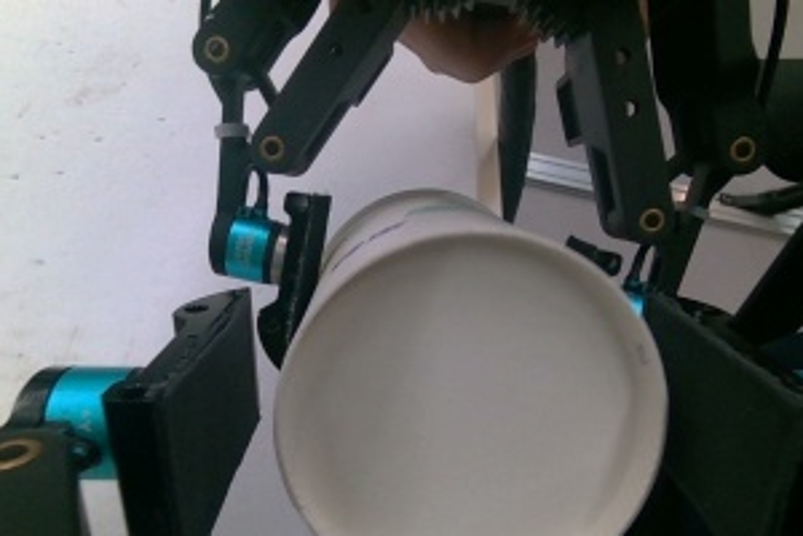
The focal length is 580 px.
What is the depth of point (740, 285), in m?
1.048
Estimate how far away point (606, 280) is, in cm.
7.1
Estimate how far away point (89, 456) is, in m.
0.077
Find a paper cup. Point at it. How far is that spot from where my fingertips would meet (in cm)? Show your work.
Where the fingertips would meet: at (443, 359), depth ≈ 11.4 cm
Paper cup: at (469, 400), depth ≈ 7.6 cm
Forward = object depth − fingertip depth = 7.6 − 11.4 = -3.8 cm
Right of the fingertips ≈ 0.0 cm
Down from the fingertips ≈ 0.3 cm
Straight-line distance = √(forward² + right² + down²) = √((-3.8)² + 0.0² + 0.3²) = 3.8 cm
